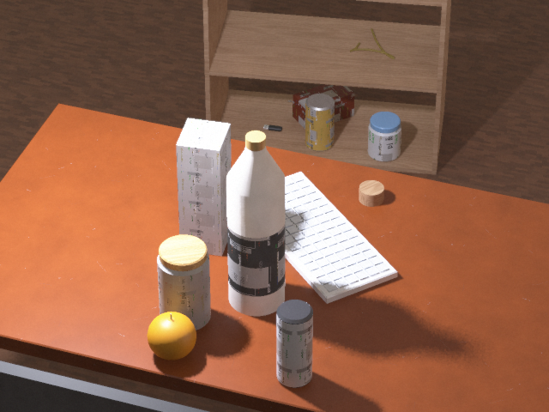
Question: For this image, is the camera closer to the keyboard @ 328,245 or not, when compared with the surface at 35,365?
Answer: yes

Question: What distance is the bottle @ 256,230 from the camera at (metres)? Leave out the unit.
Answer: 2.98

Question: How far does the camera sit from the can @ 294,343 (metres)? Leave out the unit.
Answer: 2.90

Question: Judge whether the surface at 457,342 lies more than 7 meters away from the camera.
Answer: no

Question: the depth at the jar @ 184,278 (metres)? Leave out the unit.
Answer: 2.98

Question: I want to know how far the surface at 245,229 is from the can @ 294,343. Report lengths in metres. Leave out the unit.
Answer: 0.20

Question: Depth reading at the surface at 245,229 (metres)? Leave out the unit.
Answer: 2.98

